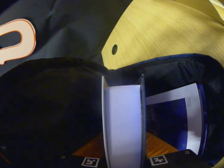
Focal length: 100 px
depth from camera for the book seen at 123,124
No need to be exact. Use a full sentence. The distance between the lens and the book seen at 123,124 is 3 inches.
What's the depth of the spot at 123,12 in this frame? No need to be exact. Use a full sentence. In camera coordinates, the spot at 123,12 has a depth of 16 inches.
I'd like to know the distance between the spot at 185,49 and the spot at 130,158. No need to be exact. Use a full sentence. distance from the spot at 185,49 to the spot at 130,158 is roughly 10 inches
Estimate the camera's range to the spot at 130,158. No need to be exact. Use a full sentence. The distance between the camera and the spot at 130,158 comes out to 3 inches.
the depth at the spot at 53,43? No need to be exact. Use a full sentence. The spot at 53,43 lies at roughly 16 inches from the camera.
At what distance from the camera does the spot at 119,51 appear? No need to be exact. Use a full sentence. The spot at 119,51 lies at roughly 17 inches from the camera.
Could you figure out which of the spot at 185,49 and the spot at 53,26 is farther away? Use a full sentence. Comparing the spot at 185,49 with the spot at 53,26, the object at greater depth is the spot at 53,26.
